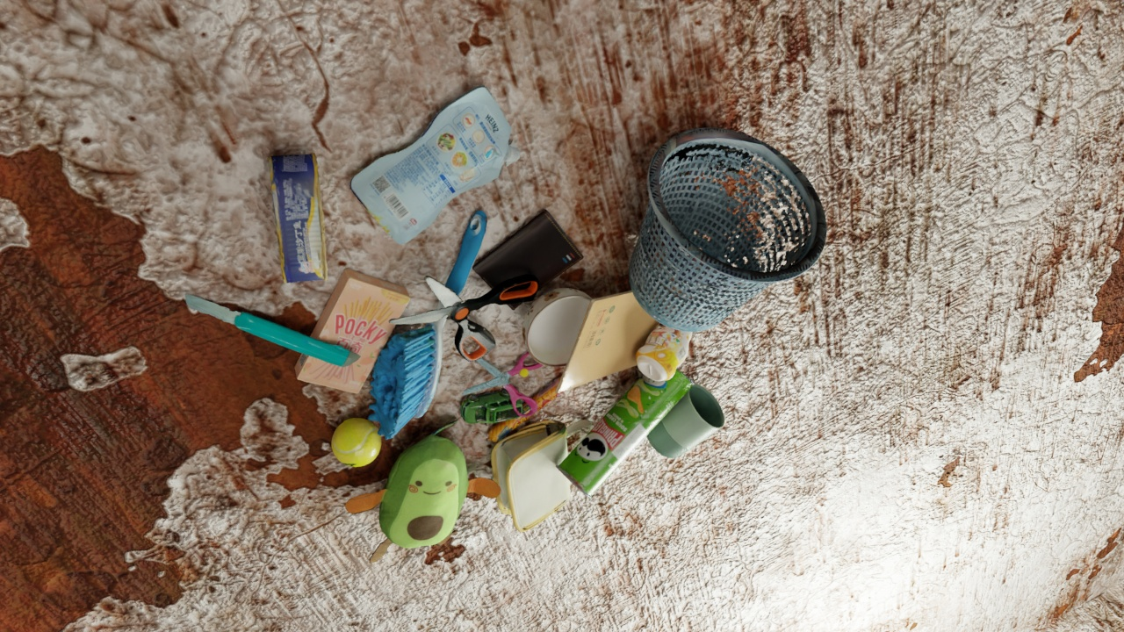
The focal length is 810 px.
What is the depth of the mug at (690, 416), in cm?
128.9
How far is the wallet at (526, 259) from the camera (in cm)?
105.2
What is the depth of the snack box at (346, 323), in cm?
100.7
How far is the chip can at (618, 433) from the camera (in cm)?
122.0
